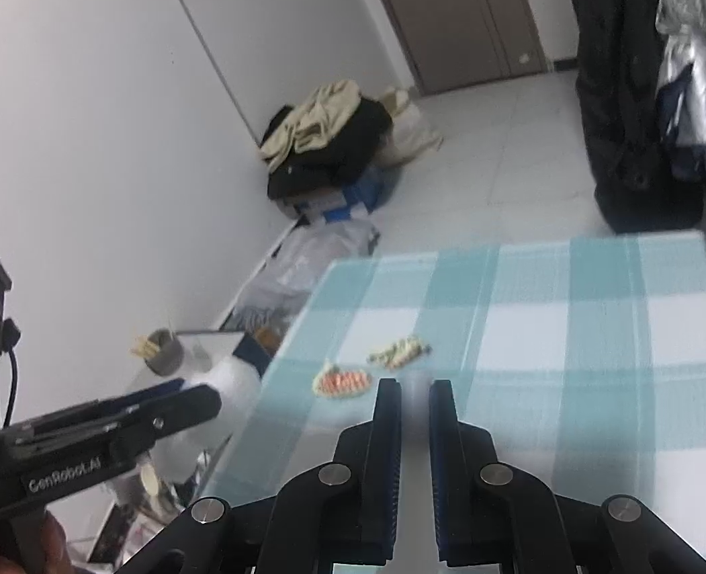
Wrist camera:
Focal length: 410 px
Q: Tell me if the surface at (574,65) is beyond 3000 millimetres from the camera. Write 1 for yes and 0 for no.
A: 0
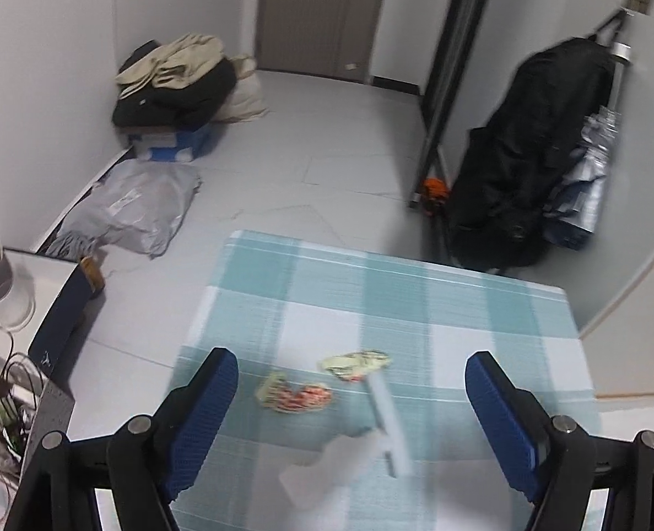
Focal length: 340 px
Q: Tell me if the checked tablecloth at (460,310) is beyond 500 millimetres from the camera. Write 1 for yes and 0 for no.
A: 0
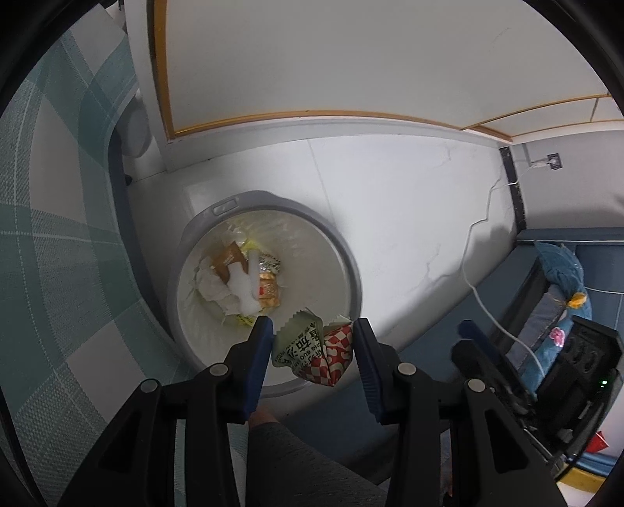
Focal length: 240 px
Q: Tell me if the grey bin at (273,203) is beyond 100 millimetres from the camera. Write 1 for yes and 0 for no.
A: 1
